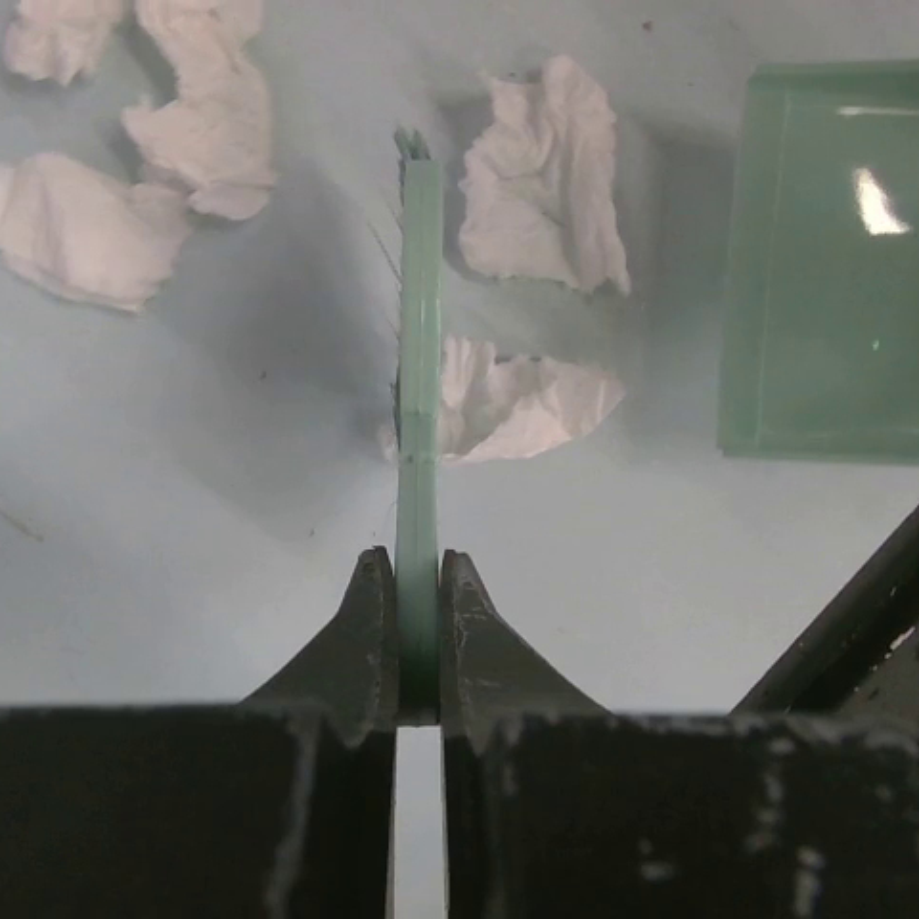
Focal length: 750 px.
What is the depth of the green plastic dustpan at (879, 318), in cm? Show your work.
Real size ~ 14.5 cm
Opposite edges: (879, 64), (879, 460)
Apparent size = 460 - 64 = 396 px
Distance = focal length * real size / apparent size = 750 * 14.5 / 396 = 27.5 cm
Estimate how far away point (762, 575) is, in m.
0.363
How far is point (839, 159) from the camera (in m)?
0.283
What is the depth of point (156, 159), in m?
0.302
